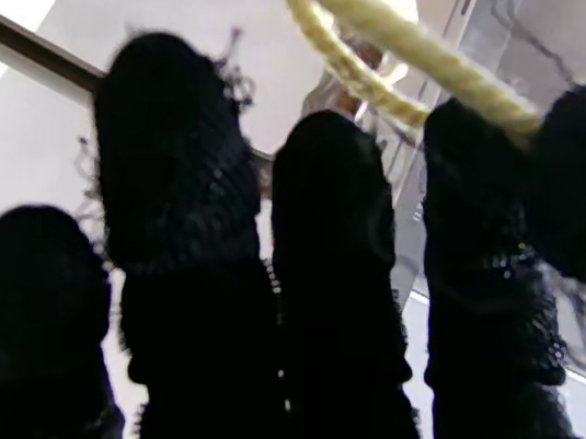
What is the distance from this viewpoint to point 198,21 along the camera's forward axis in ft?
1.471

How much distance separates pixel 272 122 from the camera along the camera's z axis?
1.554 feet

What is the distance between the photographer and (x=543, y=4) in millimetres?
577

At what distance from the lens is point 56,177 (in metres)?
0.417

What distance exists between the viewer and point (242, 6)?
0.460 metres

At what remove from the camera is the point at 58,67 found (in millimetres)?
167
